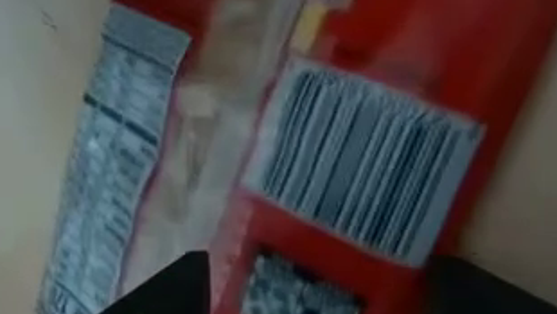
<question>Can you tell how far the spot at <401, 11> is from the camera? (in cm) A rough figure will do. Tell me briefly.</question>
<answer>It's 11 cm away.</answer>
<question>Give me the direct distance from the spot at <554, 63> to the spot at <401, 11>. (in cm) A rough figure will do. Tell me briefly.</question>
<answer>About 3 cm, straight-line.</answer>
<question>what depth is the spot at <554, 63> at
(in cm) A rough figure will do. Tell me briefly.</question>
<answer>10 cm or so.</answer>
<question>Is the spot at <248, 264> nearer than 20 cm to the camera or not? Write 1 for yes and 0 for no.</question>
<answer>1</answer>
<question>From where this photo was taken, how far away is the spot at <442, 253>? (in cm) A rough figure will do. Tell me briefly.</question>
<answer>About 10 cm from the camera.</answer>
